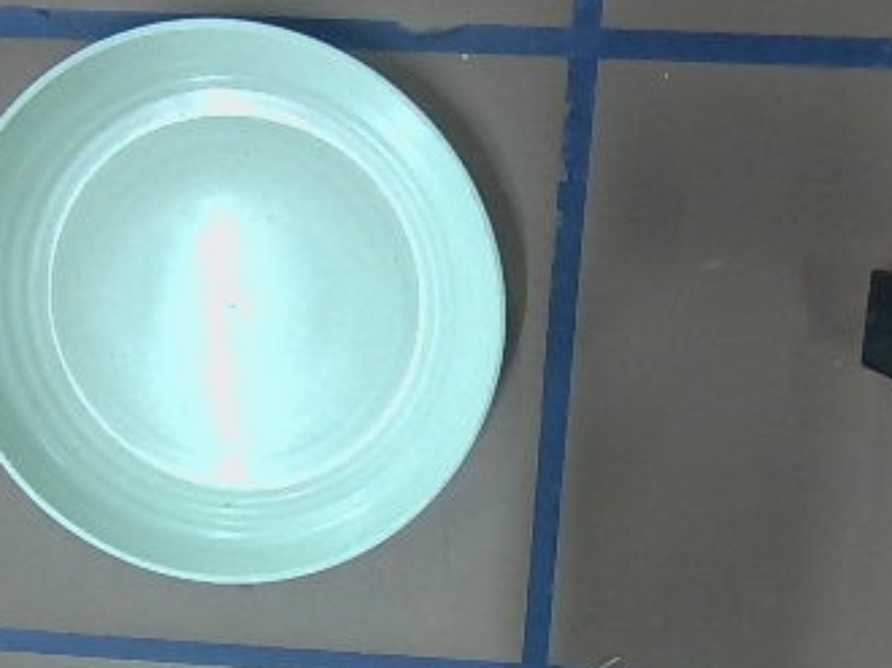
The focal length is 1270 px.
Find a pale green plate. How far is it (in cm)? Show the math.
Location: (223, 274)
Endpoints: (224, 20), (224, 580)
Size in pixels = 580 - 20 = 560 px
True size ≈ 19.7 cm
Depth = focal length · true size / size in pixels = 1270 · 19.7 / 560 = 44.7 cm
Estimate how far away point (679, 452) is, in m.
0.464
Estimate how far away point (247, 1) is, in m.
0.433
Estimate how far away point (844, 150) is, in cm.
43.0
